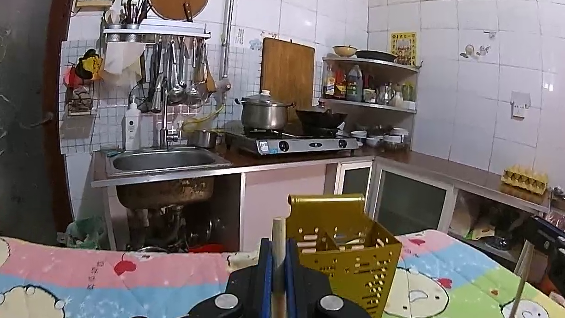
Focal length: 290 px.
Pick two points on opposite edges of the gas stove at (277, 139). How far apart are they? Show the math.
True size: about 76.8 cm
Edges: (225, 138), (356, 141)
Apparent size = sqrt((356 - 225)^2 + (141 - 138)^2) = 131 px
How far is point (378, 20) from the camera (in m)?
2.107
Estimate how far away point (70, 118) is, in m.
1.169
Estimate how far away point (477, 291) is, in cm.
37.5
